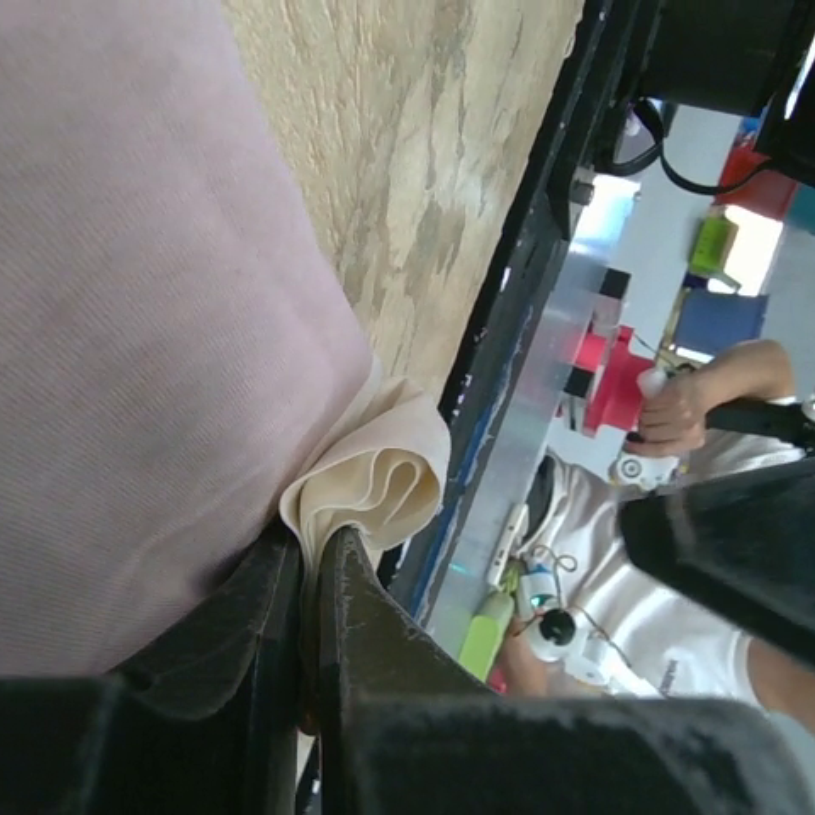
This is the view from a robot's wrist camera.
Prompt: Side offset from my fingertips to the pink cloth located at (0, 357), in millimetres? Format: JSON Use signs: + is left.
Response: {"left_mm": 25}

